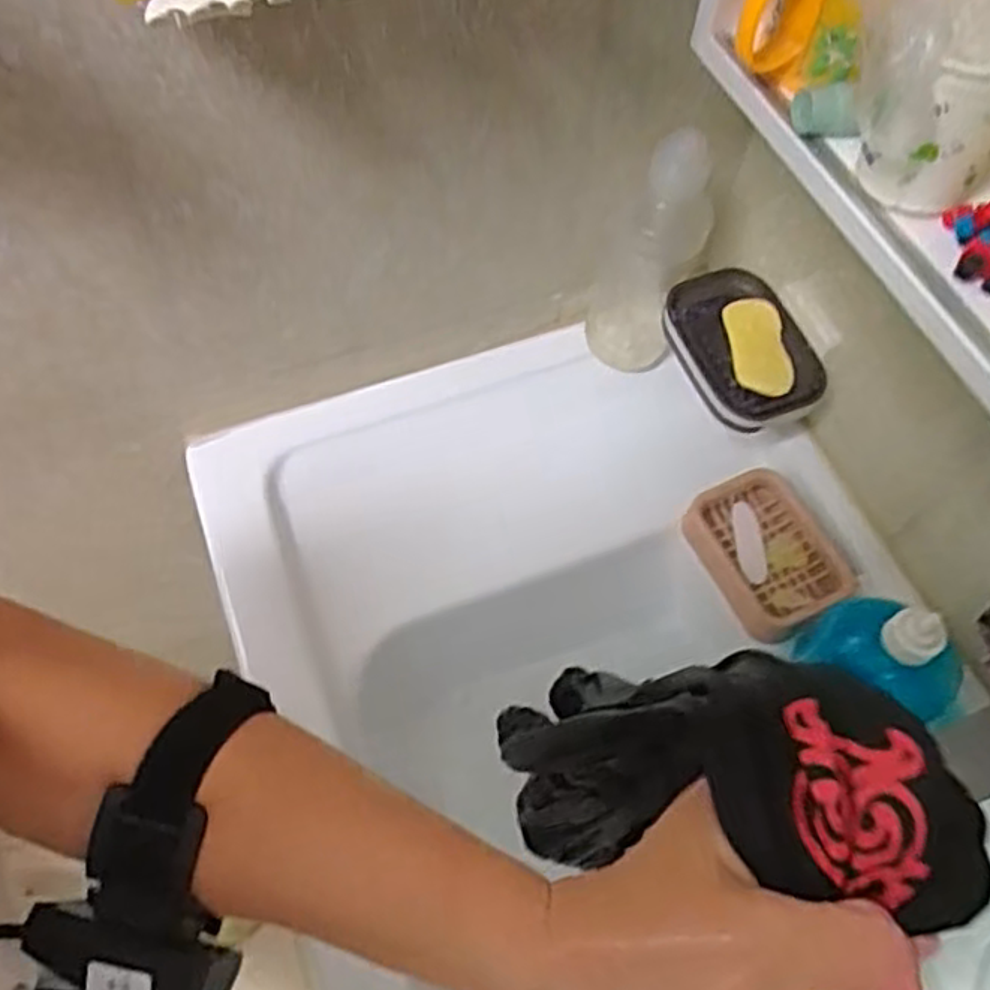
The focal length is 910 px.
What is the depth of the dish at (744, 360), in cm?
69.5
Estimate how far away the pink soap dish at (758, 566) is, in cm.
70.8
